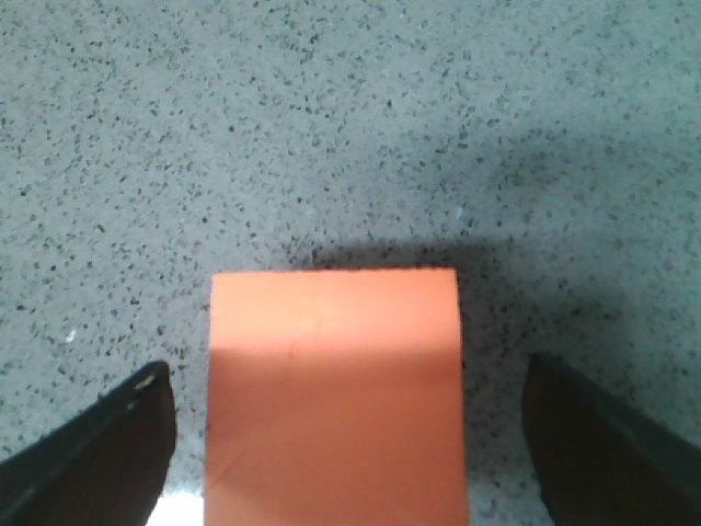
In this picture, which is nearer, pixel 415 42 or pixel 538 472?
pixel 538 472

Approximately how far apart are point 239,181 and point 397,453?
0.119 meters

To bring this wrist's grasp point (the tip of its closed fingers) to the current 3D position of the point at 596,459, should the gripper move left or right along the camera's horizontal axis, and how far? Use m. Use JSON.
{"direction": "right", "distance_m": 0.037}

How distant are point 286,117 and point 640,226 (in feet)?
0.438

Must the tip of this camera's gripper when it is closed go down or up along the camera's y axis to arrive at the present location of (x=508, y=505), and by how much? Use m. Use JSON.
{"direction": "down", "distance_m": 0.050}

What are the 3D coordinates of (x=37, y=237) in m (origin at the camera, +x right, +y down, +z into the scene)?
(-0.114, -0.005, 0.201)

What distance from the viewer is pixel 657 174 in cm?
19.4

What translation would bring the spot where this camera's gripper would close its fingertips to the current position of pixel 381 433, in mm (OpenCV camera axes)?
(5, 10, 6)

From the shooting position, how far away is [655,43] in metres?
0.204

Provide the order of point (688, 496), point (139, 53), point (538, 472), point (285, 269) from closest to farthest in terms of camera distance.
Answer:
1. point (688, 496)
2. point (538, 472)
3. point (285, 269)
4. point (139, 53)

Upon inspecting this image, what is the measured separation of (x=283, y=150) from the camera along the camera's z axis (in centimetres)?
20.3

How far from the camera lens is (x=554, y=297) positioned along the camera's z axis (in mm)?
187

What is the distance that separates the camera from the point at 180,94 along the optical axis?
0.690 feet

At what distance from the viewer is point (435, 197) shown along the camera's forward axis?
0.644 feet

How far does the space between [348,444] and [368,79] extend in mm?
139

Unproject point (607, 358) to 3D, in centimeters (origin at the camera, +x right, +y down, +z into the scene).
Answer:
(8.7, 3.6, 18.2)

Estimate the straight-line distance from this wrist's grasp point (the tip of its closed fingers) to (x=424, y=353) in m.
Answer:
0.020

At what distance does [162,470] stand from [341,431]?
39 mm

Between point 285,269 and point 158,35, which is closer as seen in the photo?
point 285,269

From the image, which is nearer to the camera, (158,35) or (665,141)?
(665,141)

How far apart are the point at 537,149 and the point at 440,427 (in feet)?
0.388

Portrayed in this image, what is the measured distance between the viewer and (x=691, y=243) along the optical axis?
188 mm

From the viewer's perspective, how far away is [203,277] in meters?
0.195

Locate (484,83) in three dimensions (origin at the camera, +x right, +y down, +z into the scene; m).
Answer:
(0.052, -0.063, 0.205)

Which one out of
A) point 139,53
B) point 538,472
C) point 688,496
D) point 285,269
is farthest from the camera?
point 139,53

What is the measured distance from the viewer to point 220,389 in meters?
0.127

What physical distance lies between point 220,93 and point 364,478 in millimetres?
152
